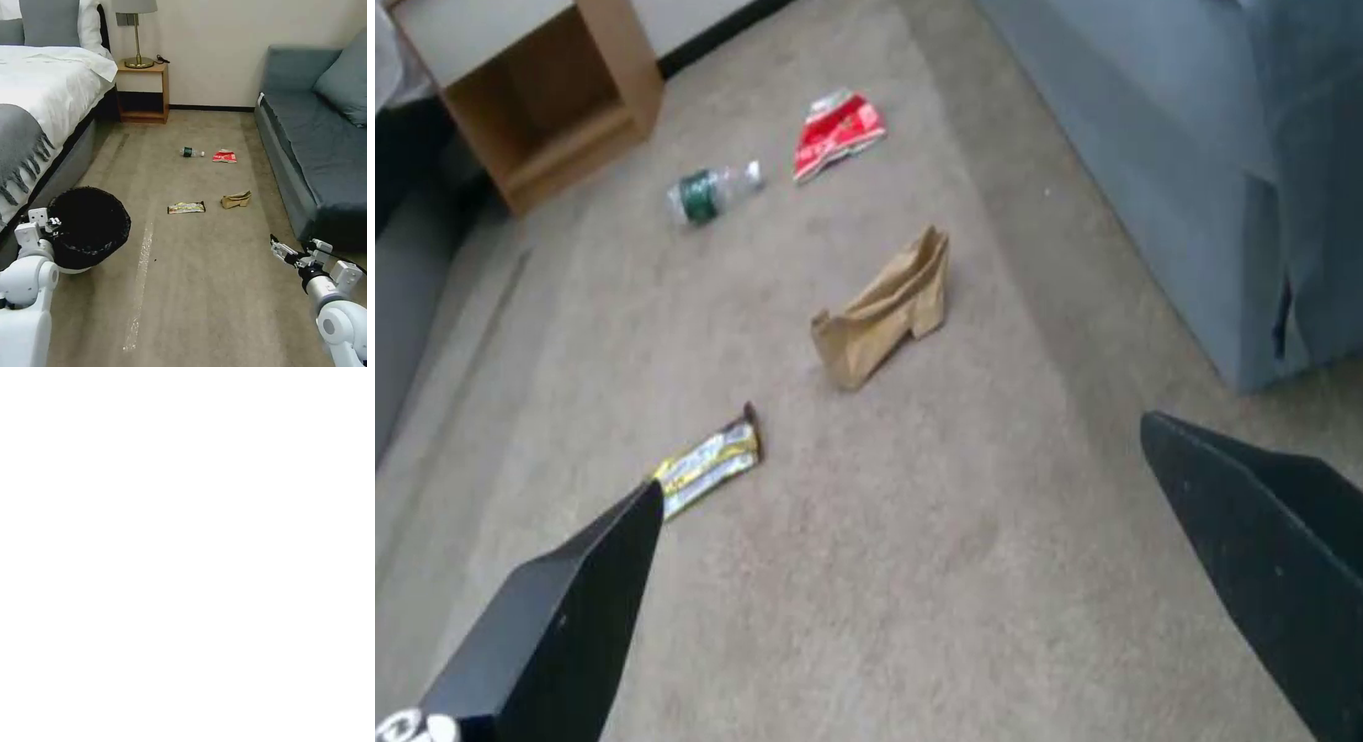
Point (389,5) from the wrapper located at (705,468), distance?
1: 121.9 centimeters
2: 241.1 centimeters
3: 477.1 centimeters
1
Range to the wrapper located at (705,468)?
1: 149.1 centimeters
2: 69.6 centimeters
2
Say the depth of point (1059,197).
1: 74.5 centimeters
2: 38.1 centimeters
3: 10.0 centimeters
4: 19.5 centimeters
1
Find the distance between point (684,323) and the camera.
1: 134.0 centimeters
2: 92.2 centimeters
2
